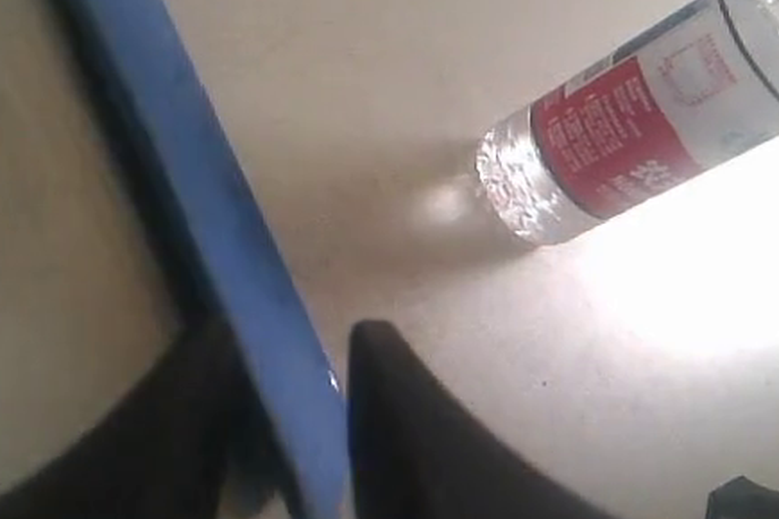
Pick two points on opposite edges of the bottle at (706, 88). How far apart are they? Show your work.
Actual size ≈ 6.0 cm
Edge pixels: (671, 17), (739, 153)
Apparent size = √((739 - 671)² + (153 - 17)²) = 152 px
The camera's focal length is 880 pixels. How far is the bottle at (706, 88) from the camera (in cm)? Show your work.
Depth = focal length · actual size / apparent size = 880 · 6.0 / 152 = 34.7 cm
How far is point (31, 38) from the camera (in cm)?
28.4
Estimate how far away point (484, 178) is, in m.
0.41
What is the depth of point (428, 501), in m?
0.08
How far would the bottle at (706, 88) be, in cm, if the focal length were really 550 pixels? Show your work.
Depth = focal length · actual size / apparent size = 550 · 6.0 / 152 = 21.7 cm
